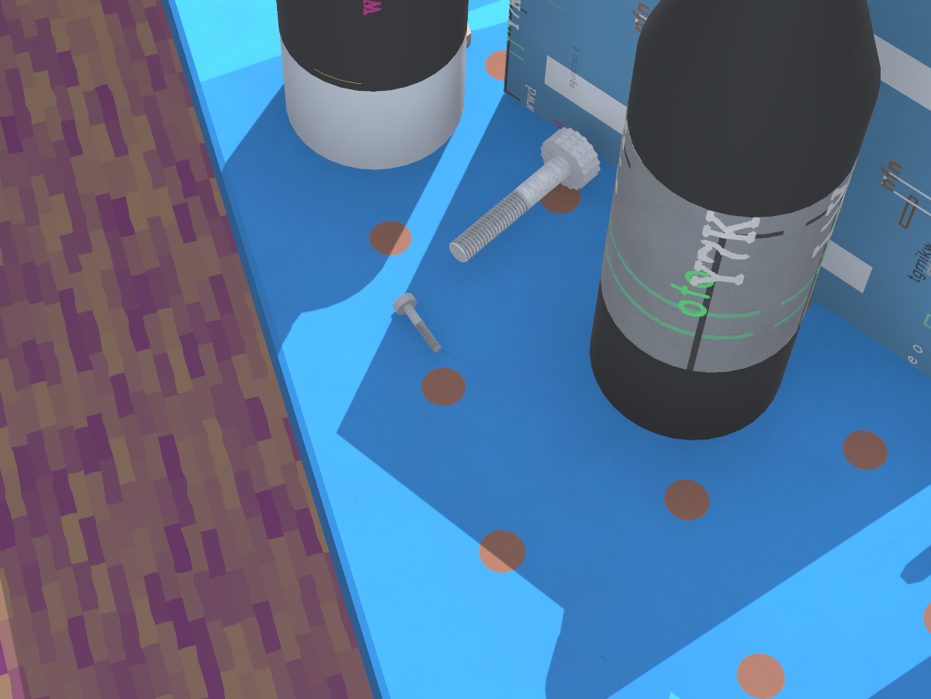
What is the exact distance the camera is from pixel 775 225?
46.1 centimetres

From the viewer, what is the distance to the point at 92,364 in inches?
57.07

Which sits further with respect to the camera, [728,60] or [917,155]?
[917,155]

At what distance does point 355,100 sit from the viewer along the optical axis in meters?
0.575

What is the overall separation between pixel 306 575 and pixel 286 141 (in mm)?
789

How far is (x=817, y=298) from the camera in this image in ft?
1.904

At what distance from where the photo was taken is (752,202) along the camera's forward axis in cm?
45.2

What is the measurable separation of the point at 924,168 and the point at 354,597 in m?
0.199

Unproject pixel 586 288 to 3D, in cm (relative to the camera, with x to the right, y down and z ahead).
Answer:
(3.8, -1.9, 58.3)

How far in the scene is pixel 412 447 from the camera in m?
0.552

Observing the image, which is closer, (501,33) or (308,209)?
(308,209)

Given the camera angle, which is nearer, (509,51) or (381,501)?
(381,501)

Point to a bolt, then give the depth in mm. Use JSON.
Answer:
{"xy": [558, 167], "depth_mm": 591}

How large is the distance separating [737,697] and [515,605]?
0.067 metres

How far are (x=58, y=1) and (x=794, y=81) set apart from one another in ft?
4.323

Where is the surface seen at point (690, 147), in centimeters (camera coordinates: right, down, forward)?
(5.4, -4.8, 44.3)

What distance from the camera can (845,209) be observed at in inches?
21.27

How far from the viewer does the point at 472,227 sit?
0.579 meters
